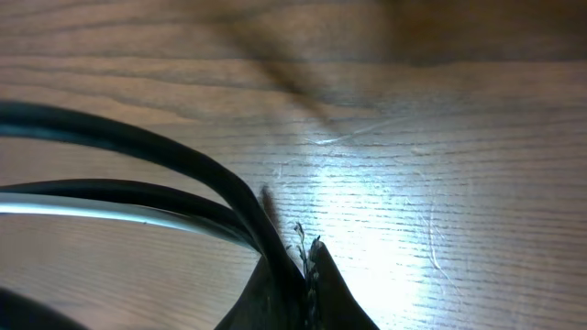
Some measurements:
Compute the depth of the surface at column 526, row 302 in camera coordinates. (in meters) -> ~0.145 m.
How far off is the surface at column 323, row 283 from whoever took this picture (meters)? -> ~0.067 m.
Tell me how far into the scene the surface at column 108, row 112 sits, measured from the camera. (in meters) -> ~0.196 m.
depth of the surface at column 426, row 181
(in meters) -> ~0.142 m.
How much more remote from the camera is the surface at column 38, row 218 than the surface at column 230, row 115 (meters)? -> ~0.104 m.
